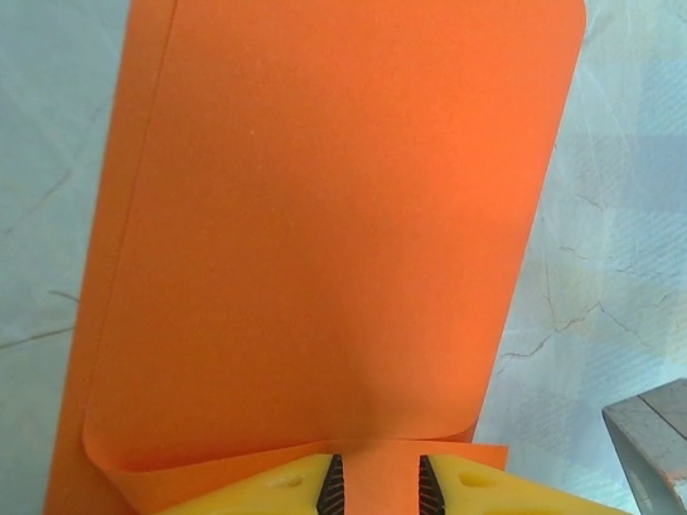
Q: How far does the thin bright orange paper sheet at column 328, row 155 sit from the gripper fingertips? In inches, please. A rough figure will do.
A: Roughly 2 inches.
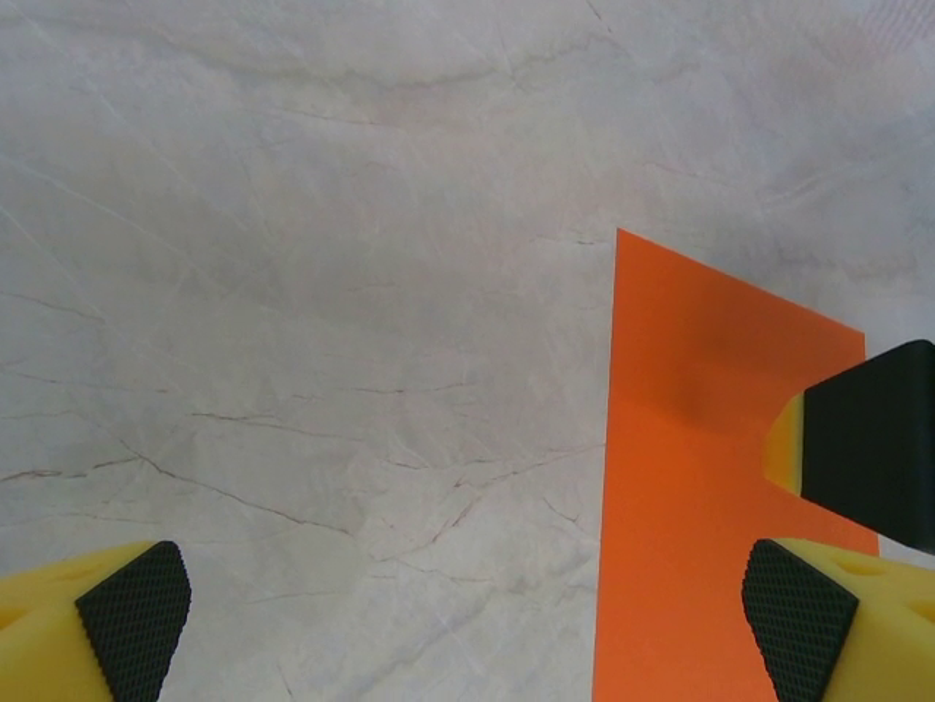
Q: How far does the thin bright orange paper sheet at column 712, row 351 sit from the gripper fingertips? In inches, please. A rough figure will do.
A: Roughly 8 inches.
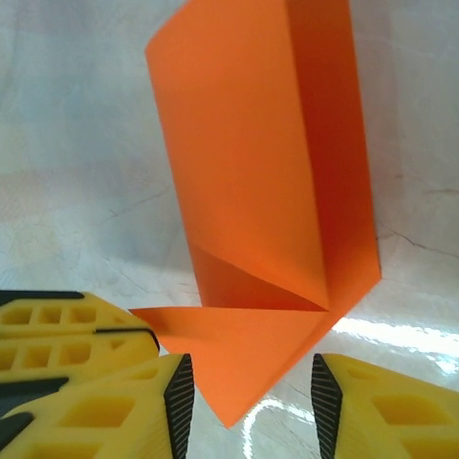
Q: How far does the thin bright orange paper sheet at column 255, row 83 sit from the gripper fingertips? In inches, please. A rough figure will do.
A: Roughly 3 inches.
